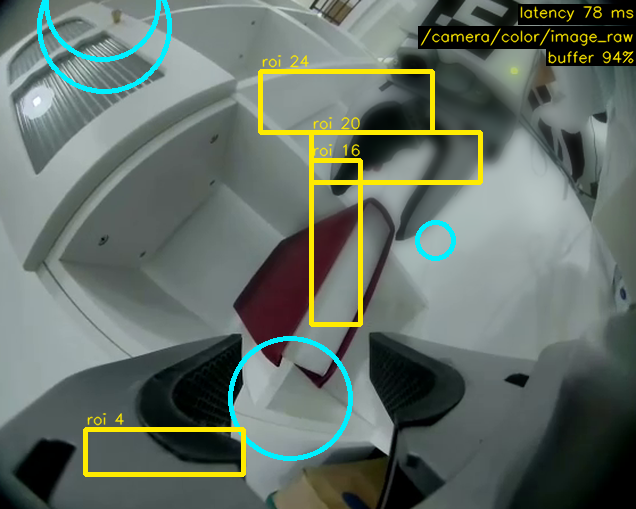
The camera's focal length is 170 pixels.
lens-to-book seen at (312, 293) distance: 11.6 cm.
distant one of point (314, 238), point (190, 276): Point (190, 276).
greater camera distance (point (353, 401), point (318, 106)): Point (318, 106).
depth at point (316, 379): 10.8 cm.
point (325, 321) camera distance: 11.5 cm.
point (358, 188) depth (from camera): 61.4 cm.
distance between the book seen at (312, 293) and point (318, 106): 74.4 cm.
